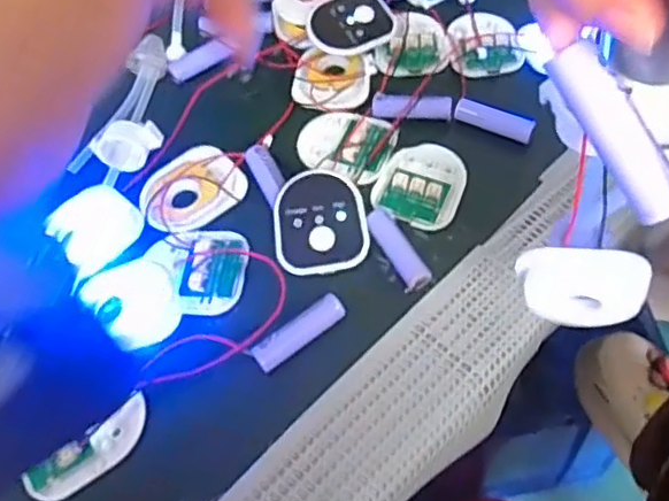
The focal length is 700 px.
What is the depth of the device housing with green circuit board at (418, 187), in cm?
40.9
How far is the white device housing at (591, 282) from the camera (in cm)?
27.0
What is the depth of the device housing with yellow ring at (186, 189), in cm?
40.6
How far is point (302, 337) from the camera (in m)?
0.348
